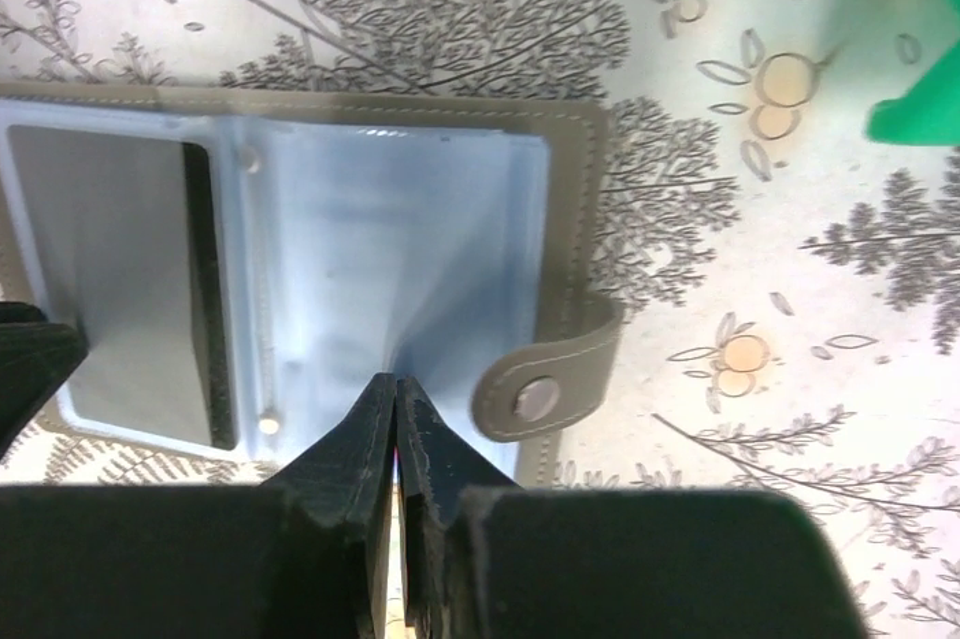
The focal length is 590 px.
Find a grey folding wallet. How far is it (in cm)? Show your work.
Location: (282, 242)
Opposite edges: (274, 460), (287, 91)
Apparent size = √((287 − 274)² + (460 − 91)²) = 369 px
Real size ≈ 10.1 cm
Distance from the camera = focal length × real size ÷ apparent size = 590 × 10.1 ÷ 369 = 16.1 cm
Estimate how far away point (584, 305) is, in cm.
14.1
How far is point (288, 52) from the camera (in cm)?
13.3
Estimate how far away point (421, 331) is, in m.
0.150
